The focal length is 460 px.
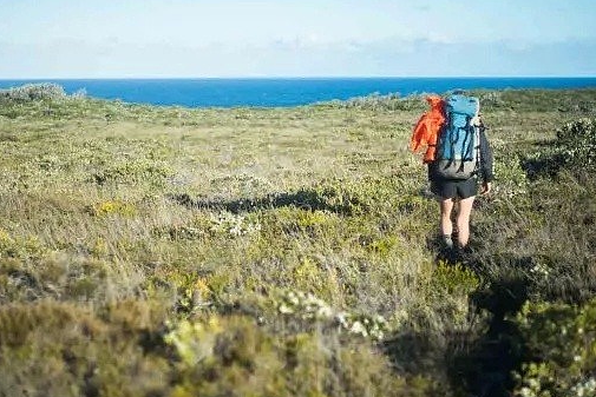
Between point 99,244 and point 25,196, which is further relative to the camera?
point 25,196

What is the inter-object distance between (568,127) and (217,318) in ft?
53.9

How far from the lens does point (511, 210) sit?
320 inches

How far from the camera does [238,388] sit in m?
3.00

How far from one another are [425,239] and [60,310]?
17.1ft

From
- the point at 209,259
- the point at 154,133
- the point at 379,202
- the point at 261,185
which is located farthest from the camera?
the point at 154,133

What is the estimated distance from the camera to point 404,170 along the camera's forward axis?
1397 centimetres

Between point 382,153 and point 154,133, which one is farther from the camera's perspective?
point 154,133

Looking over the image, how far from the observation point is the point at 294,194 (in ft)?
34.9

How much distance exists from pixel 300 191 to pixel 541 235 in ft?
18.0

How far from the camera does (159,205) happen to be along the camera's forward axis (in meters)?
9.51

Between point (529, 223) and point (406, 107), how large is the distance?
1730 inches

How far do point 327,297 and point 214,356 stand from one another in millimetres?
2054

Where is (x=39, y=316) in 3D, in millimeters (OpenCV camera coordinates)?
(-2142, 977, 3727)

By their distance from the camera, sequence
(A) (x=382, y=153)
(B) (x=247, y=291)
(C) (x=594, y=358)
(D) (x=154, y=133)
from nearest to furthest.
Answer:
(C) (x=594, y=358), (B) (x=247, y=291), (A) (x=382, y=153), (D) (x=154, y=133)

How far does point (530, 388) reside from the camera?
3.71 meters

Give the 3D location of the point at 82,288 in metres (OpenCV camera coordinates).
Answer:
(-2.29, 0.95, 4.78)

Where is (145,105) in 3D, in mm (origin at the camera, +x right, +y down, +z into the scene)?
(-18339, -11227, 53921)

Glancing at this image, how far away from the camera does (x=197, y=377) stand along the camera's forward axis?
3.09 m

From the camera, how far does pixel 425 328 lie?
15.2 feet

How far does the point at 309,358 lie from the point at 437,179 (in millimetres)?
3969

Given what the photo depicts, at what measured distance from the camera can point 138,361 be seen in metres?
3.14

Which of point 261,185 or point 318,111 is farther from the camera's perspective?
point 318,111
